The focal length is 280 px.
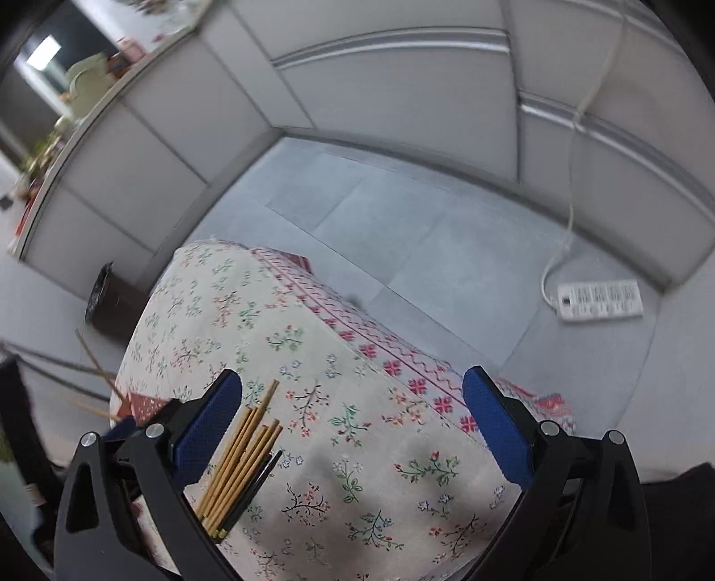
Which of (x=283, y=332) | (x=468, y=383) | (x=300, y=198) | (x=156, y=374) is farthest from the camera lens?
(x=300, y=198)

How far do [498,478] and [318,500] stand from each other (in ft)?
0.548

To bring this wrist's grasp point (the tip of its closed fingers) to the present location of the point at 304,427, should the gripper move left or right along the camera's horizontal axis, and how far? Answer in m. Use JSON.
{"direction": "left", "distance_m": 0.050}

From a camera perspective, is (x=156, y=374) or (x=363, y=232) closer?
(x=156, y=374)

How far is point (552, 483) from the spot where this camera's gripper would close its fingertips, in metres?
0.100

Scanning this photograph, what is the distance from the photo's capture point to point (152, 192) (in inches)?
34.51

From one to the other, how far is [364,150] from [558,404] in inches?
35.14

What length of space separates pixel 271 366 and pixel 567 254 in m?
0.586

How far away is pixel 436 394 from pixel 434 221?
0.484m

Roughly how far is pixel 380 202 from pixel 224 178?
823mm

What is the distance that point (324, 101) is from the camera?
0.680 meters

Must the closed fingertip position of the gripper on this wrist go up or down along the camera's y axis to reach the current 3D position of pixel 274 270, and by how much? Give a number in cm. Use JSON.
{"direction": "up", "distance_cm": 7.0}

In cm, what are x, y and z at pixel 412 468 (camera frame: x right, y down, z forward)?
(5.0, 14.7, 19.7)

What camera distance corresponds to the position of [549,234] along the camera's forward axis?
1.560 ft

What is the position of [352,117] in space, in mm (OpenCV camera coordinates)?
(-1, -513, 676)

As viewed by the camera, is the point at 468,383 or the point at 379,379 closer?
the point at 468,383

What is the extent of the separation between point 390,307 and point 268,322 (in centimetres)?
30.6

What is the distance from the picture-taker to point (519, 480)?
57mm

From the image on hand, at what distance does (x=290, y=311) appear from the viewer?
12.32 inches

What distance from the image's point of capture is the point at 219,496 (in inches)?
9.68

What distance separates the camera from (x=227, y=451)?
26.9cm

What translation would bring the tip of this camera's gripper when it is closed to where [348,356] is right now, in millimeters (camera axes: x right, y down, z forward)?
(-5, 22, 128)

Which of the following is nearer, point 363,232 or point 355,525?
point 355,525

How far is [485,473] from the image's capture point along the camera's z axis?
0.169 m

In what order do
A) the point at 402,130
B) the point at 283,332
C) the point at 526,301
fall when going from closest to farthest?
1. the point at 283,332
2. the point at 526,301
3. the point at 402,130

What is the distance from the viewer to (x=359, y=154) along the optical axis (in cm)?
84.2

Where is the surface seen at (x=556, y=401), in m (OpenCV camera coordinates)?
(0.207, 0.108, 0.208)
